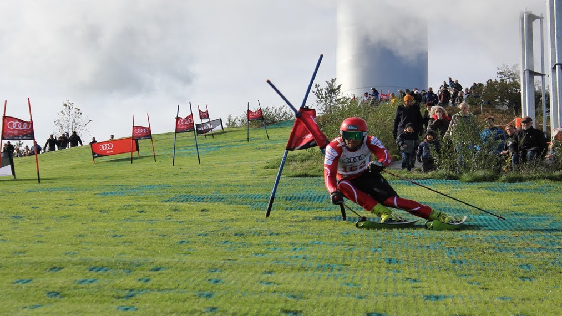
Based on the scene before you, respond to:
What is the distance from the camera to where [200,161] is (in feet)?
81.8

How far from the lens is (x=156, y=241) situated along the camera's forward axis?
7491mm

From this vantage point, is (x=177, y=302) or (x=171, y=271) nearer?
(x=177, y=302)

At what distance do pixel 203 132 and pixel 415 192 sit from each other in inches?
1069

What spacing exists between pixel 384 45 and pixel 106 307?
47049mm

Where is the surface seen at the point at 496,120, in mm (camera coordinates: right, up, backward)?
(11128, 1967, -34393)

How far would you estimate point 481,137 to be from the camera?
1445cm

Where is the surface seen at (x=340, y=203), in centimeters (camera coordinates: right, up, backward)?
(79, -60, -875)

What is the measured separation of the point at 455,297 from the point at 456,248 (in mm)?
2125

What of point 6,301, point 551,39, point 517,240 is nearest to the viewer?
point 6,301

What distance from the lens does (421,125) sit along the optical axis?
51.4 ft

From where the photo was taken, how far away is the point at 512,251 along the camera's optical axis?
23.2 ft

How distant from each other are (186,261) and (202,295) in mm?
1325

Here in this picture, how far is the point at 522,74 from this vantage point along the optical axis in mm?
19154

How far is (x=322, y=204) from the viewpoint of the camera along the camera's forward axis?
439 inches

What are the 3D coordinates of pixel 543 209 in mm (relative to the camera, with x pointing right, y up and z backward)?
(3983, -785, -10161)

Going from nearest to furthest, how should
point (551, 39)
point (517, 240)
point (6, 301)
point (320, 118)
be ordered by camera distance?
point (6, 301), point (517, 240), point (551, 39), point (320, 118)

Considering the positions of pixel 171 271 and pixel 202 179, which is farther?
pixel 202 179

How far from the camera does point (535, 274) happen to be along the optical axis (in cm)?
607

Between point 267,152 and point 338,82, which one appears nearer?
point 267,152

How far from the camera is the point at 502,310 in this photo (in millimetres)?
4774

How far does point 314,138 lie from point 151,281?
194 inches

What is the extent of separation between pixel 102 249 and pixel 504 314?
13.4ft
